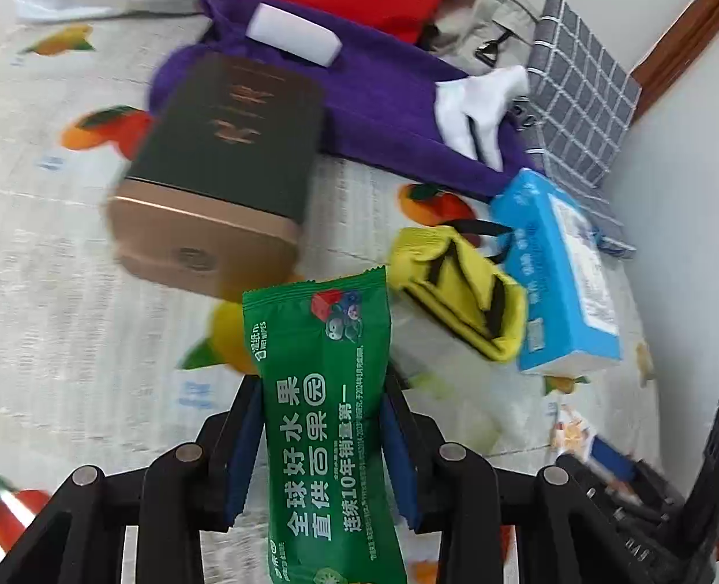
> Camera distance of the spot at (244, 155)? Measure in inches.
It's roughly 5.2 inches from the lens.
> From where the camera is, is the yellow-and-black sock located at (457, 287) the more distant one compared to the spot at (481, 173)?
No
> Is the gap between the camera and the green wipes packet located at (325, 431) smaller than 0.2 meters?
Yes
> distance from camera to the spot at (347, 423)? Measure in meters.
The depth is 0.103 meters.
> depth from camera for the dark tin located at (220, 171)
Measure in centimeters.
The camera is 12.4 centimeters from the dark tin located at (220, 171).
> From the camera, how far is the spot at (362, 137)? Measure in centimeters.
It's 23.0 centimeters away.
